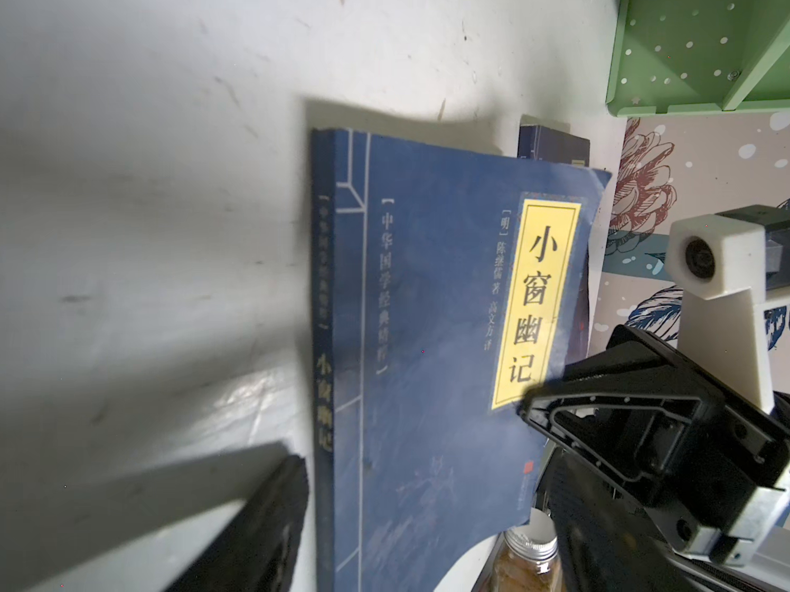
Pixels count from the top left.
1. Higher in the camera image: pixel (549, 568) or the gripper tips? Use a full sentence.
In the camera image, the gripper tips appear higher than pixel (549, 568).
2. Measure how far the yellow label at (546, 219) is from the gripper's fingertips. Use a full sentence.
The straight-line distance between the gripper tips and the yellow label at (546, 219) is 9.9 cm.
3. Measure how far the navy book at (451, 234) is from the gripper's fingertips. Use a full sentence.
The straight-line distance between the gripper tips and the navy book at (451, 234) is 6.5 cm.
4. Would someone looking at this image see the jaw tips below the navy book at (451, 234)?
Yes.
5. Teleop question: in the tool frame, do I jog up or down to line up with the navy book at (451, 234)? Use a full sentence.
For pointing at the navy book at (451, 234), the required vertical shift in the gripper frame is up.
